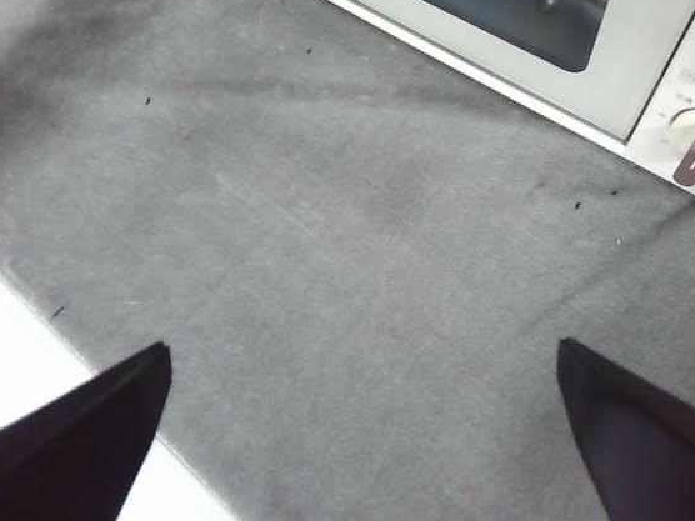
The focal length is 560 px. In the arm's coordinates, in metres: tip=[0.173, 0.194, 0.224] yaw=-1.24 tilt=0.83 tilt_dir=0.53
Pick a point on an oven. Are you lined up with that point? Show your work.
Oven: pixel (654, 13)
Spot straight below the gripper: (442, 435)
Error right in the picture ≈ 0.103 m
Error up in the picture ≈ 0.148 m
Picture right, in the arm's axes = (cos(yaw), sin(yaw)) = (cos(-1.24), sin(-1.24)) = (0.325, -0.946)
Picture up, in the arm's axes = (-sin(yaw), cos(yaw)) = (0.946, 0.325)
Move = error right · picture right + error up · picture up = 0.103 · (0.325, -0.946) + 0.148 · (0.946, 0.325) = (0.173, -0.049) m
Goal = tip + move = (0.173, 0.194) + (0.173, -0.049) = (0.346, 0.145) m
Length of the move = √(0.173² + (-0.049)²) = 0.180 m
Lined up (within 0.02 m)? 0.180 ≥ 0.02, so no
